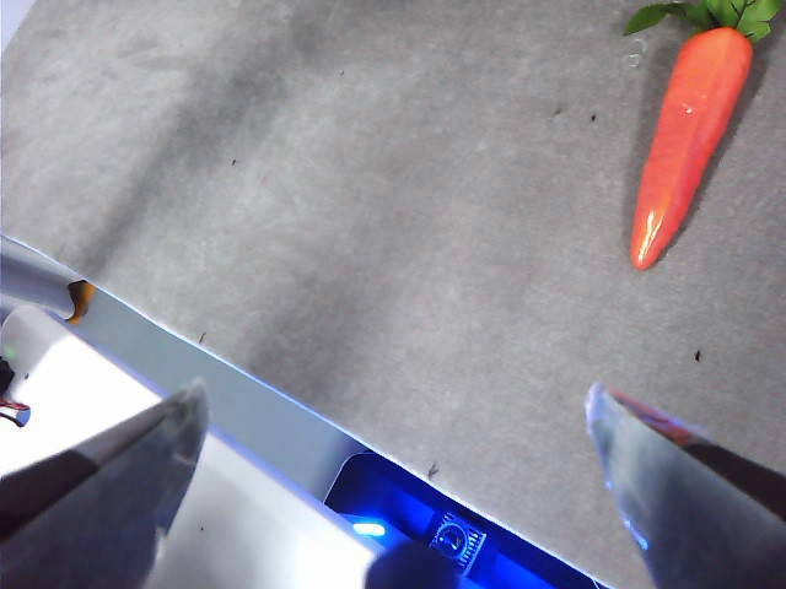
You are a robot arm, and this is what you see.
Query: Say the move that gets the fingers lined up with the carrot at (714, 60). Spell it out.
Result: one hundred seventy-one millimetres right, eighty-one millimetres up
Query: 120 millimetres forward along the gripper axis — would that still leave it short of the carrot at (714, 60)? (Y/N)
Result: Y
